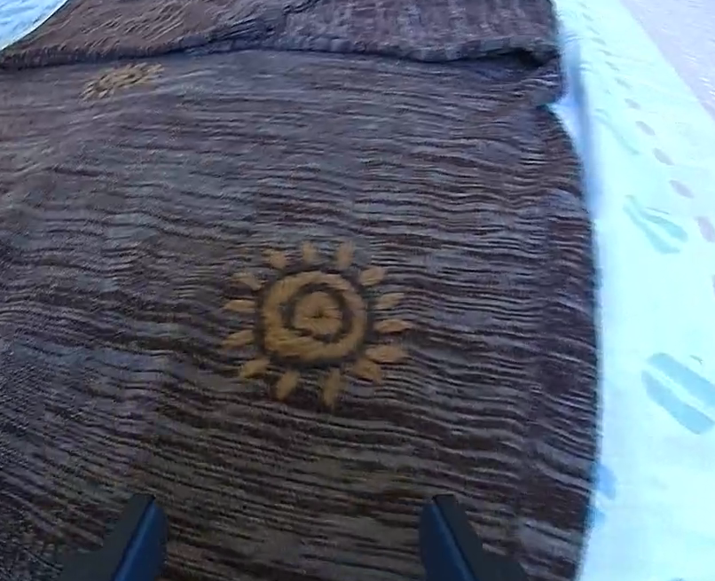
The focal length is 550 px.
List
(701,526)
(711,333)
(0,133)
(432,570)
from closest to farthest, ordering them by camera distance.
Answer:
(432,570), (701,526), (711,333), (0,133)

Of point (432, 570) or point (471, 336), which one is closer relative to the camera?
point (432, 570)

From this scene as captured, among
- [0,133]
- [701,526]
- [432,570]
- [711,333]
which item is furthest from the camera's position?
[0,133]

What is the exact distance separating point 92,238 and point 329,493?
0.130 m

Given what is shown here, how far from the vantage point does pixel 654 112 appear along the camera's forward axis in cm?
28.9

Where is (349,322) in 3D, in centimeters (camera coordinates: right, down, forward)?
(-0.2, 1.0, 16.4)

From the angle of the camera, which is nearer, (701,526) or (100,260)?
(701,526)

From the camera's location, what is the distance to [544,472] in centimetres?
13.5

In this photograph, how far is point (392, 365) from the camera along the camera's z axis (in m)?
0.155

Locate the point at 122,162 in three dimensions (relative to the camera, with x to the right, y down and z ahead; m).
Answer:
(-0.101, -0.059, 0.220)

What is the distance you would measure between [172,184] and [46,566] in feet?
0.490

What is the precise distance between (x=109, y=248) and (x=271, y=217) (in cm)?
6.0

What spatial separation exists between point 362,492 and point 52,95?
309mm

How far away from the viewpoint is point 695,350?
164 mm

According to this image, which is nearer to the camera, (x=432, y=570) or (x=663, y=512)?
(x=432, y=570)

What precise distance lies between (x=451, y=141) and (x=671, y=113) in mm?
177

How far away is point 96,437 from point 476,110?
21.8 centimetres

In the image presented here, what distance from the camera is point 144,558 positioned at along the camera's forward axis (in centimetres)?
8.4

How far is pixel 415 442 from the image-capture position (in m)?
0.140

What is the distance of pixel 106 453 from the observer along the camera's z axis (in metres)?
0.136

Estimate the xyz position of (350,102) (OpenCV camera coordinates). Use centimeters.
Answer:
(-0.1, -9.1, 25.4)

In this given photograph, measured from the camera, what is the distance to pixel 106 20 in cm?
38.9

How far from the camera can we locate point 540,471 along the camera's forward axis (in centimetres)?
13.5
